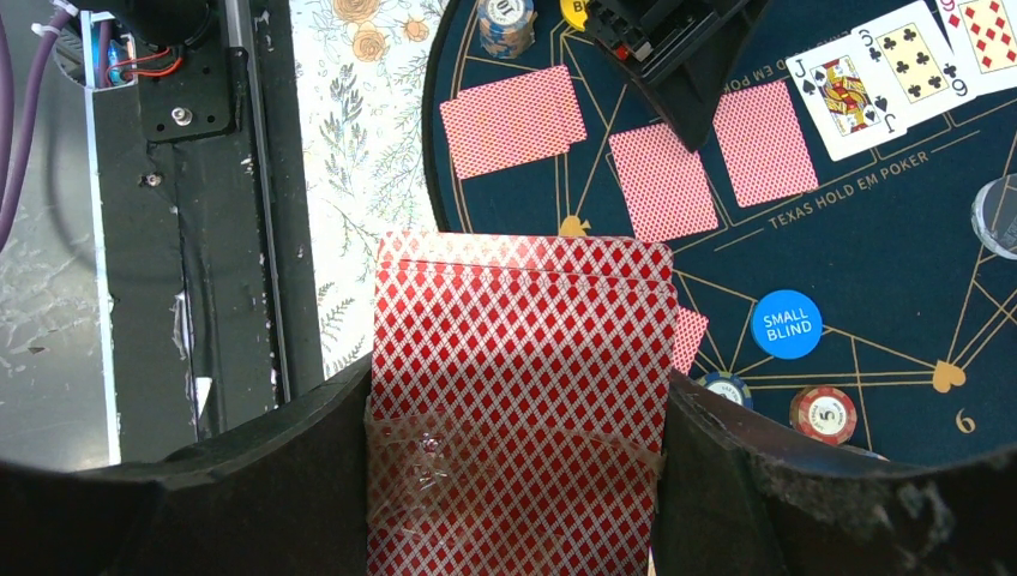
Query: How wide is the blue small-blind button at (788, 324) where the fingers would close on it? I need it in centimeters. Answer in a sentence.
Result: The width across the blue small-blind button at (788, 324) works out to 5.2 cm.
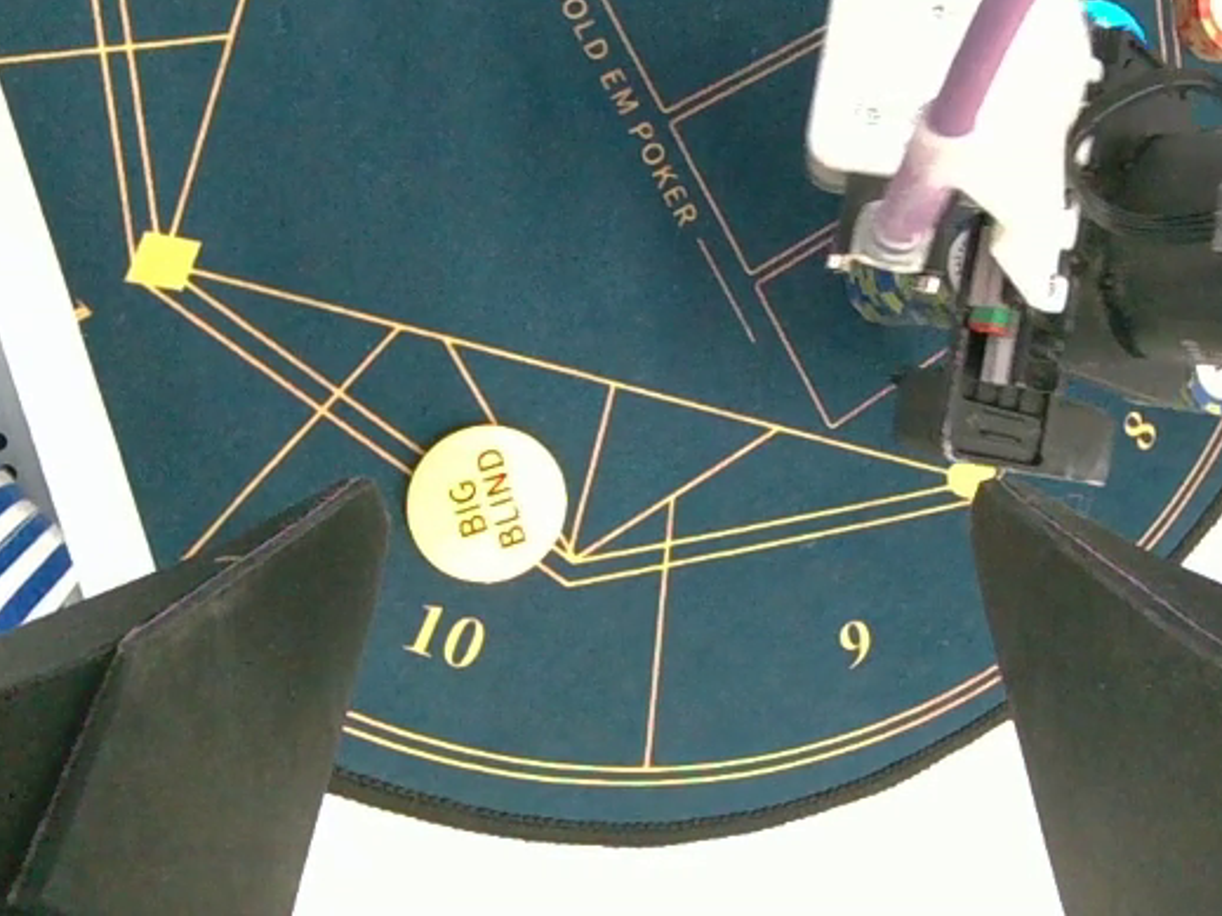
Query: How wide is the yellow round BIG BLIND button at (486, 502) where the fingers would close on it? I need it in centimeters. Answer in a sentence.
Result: The width across the yellow round BIG BLIND button at (486, 502) works out to 5.1 cm.
